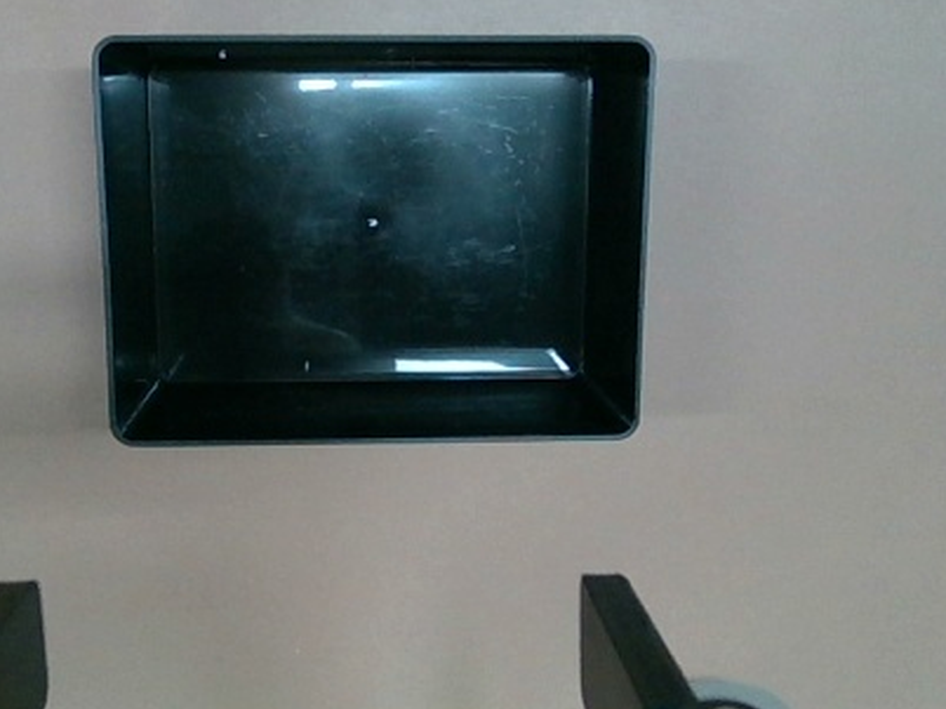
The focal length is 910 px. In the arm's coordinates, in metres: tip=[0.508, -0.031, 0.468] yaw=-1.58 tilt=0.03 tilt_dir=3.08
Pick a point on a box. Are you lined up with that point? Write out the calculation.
Box: pixel (375, 413)
Going straight down, the gripper lands at: (351, 250)
Error right in the picture: about 0.015 m
Error up in the picture: about -0.100 m
Picture right, in the arm's axes = (cos(yaw), sin(yaw)) = (cos(-1.58), sin(-1.58)) = (-0.009, -1.000)
Picture up, in the arm's axes = (-sin(yaw), cos(yaw)) = (1.000, -0.009)
Move = error right * picture right + error up * picture up = 0.015 * (-0.009, -1.000) + (-0.100) * (1.000, -0.009) = (-0.100, -0.014) m
Target = tip + move = (0.508, -0.031) + (-0.100, -0.014) = (0.408, -0.045) m
Distance to move = sqrt((-0.100)^2 + (-0.014)^2) = 0.101 m
Lined up (within 0.02 m)? 0.101 >= 0.02, so no
